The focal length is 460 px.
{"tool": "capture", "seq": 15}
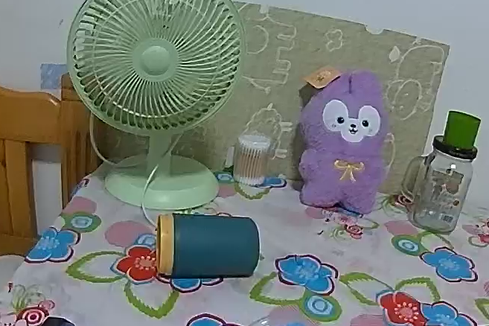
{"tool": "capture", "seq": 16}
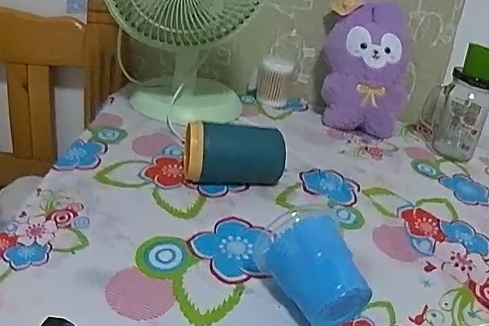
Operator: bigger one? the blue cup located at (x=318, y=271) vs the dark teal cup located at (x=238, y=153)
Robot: the dark teal cup
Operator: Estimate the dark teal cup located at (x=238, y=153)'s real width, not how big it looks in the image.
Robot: 2.7 in
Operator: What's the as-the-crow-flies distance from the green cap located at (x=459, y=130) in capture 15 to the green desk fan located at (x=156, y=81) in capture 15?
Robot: 17.0 in
